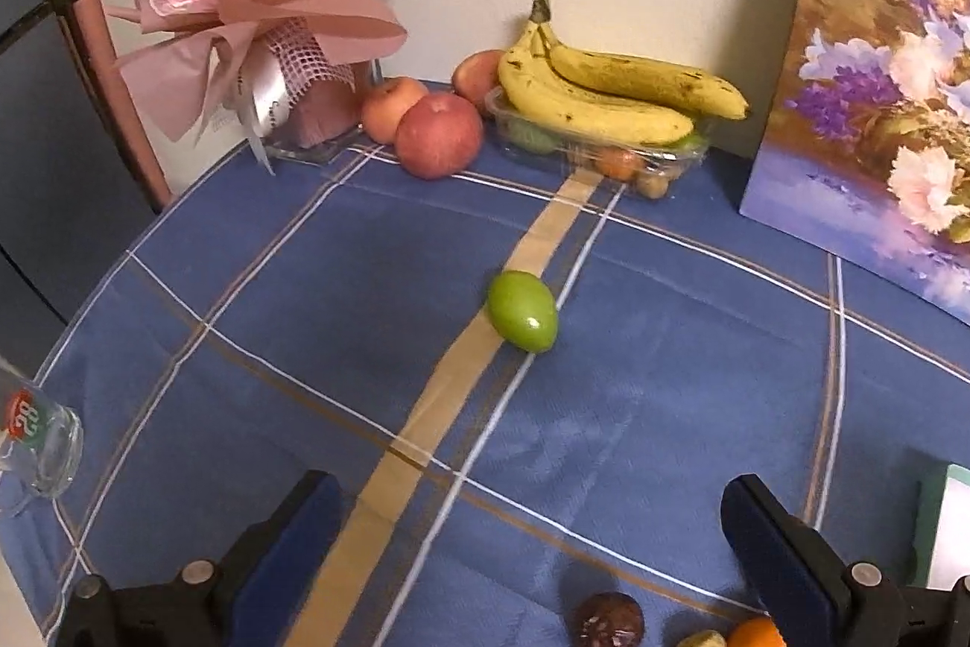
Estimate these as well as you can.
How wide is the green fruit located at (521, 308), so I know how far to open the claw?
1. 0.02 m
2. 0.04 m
2
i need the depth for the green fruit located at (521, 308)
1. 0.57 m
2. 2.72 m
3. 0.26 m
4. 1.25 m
3
